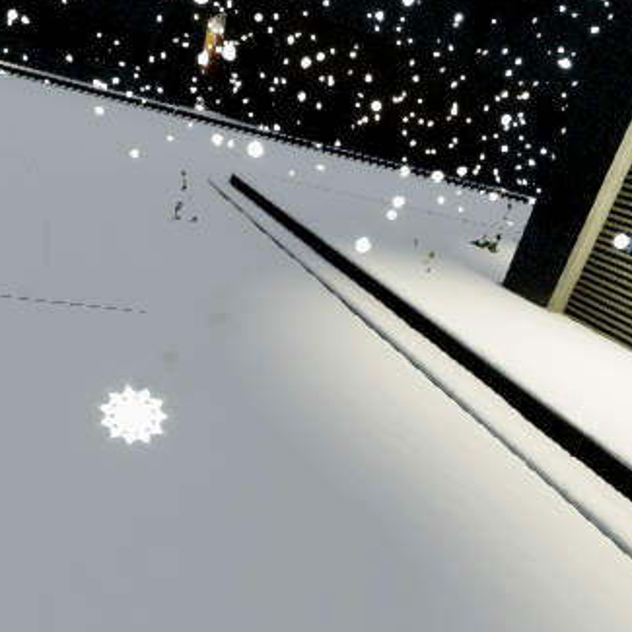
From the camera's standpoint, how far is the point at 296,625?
7.09 ft

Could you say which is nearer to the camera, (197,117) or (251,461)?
(251,461)

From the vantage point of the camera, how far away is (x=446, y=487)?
3487 millimetres

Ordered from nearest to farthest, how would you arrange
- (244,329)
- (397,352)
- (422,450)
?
1. (422,450)
2. (244,329)
3. (397,352)

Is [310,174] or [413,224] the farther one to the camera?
[310,174]

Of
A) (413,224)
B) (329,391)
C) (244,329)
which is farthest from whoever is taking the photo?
(413,224)

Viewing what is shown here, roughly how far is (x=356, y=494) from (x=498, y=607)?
2.89 ft

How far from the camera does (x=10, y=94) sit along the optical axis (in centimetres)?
1790

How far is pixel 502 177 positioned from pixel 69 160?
31.3 meters

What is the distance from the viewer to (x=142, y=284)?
5.45m

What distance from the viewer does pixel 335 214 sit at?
35.0 feet

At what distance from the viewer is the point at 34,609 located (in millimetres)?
1917

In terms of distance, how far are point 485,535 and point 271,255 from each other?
5271 millimetres

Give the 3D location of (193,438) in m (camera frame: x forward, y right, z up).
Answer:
(3.23, -0.66, -0.67)

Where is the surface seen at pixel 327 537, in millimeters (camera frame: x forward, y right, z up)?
(2725, 52, -1021)

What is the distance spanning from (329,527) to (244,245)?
557 centimetres

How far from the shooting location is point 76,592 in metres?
2.04

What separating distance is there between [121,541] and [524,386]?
11.0ft

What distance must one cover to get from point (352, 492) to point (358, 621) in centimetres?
92

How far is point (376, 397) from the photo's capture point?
14.6ft

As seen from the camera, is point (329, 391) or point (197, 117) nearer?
point (329, 391)

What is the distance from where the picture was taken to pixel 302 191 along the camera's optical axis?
12.4 metres

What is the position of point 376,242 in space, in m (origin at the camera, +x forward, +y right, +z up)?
(9.18, 0.83, 0.97)
